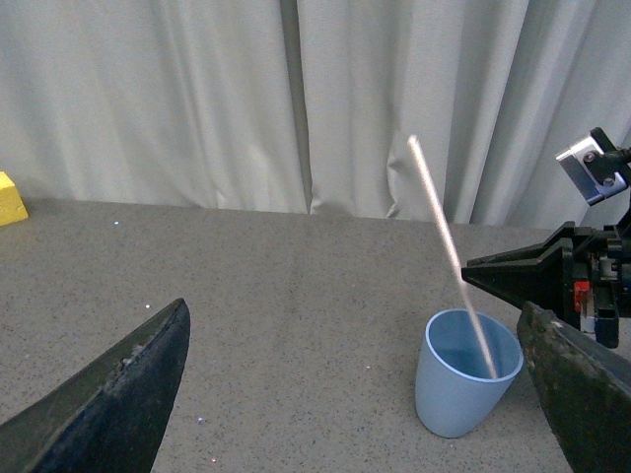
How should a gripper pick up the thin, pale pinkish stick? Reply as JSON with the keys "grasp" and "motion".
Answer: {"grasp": "pinch the exposed upper part gently", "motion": "lift slowly along its length"}
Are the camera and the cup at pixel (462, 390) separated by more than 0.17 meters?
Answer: yes
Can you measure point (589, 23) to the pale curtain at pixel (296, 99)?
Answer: I get 0.421 meters.
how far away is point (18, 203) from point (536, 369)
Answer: approx 0.747 meters
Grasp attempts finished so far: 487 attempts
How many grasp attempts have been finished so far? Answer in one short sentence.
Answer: So far, 487 grasp attempts have been finished.
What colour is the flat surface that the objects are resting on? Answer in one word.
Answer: Grey
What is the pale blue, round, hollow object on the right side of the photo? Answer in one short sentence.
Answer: It is a pale blue cup.
